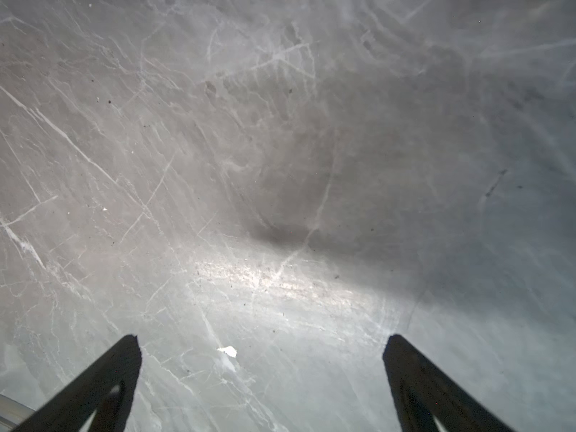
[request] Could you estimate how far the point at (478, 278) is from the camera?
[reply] 5.0 inches.
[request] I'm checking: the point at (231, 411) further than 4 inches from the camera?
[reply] Yes.
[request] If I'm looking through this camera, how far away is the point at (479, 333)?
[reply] 5.2 inches.
